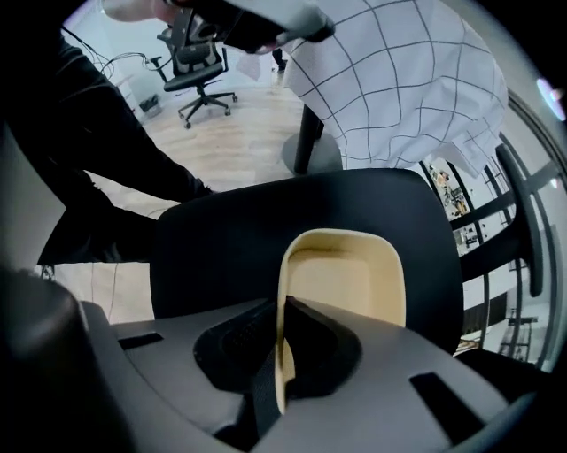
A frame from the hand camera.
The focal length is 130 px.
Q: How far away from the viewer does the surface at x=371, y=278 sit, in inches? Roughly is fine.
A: 5 in
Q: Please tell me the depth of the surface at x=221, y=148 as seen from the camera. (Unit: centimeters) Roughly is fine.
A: 79 cm
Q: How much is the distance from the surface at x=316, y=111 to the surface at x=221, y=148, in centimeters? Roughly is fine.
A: 86 cm
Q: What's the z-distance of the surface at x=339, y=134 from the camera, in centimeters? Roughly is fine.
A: 23 cm
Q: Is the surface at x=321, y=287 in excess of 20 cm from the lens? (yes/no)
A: No
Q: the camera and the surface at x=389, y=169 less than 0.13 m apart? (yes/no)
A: No
